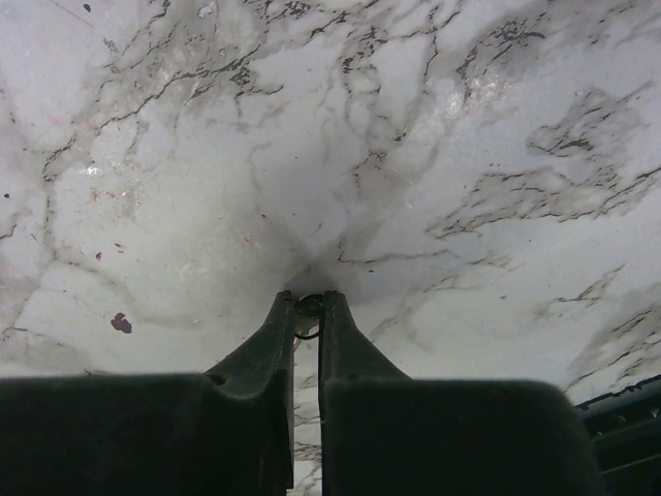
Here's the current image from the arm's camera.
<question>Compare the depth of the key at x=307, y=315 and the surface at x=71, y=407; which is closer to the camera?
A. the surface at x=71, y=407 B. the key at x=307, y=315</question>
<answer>A. the surface at x=71, y=407</answer>
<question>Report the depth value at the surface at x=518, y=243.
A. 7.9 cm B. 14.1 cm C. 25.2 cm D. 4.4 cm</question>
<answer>B. 14.1 cm</answer>
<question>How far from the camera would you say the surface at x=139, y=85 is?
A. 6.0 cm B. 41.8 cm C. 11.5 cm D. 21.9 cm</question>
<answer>C. 11.5 cm</answer>
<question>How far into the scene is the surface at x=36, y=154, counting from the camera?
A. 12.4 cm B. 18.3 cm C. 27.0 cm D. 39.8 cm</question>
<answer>A. 12.4 cm</answer>
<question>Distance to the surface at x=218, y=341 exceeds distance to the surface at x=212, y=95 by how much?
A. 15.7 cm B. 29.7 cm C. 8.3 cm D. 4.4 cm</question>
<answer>D. 4.4 cm</answer>
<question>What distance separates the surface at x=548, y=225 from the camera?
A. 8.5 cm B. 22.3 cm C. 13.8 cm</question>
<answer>C. 13.8 cm</answer>
